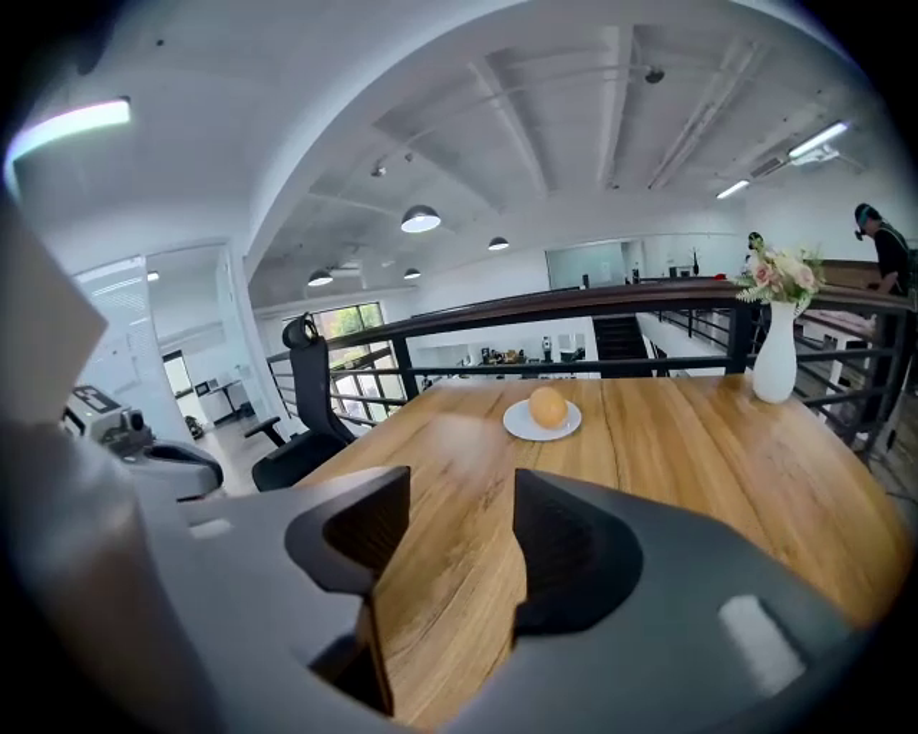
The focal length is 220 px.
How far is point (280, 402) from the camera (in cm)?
204.5
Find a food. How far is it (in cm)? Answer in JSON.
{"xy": [548, 409], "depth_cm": 38.0}
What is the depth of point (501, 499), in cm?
26.6
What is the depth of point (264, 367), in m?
1.918
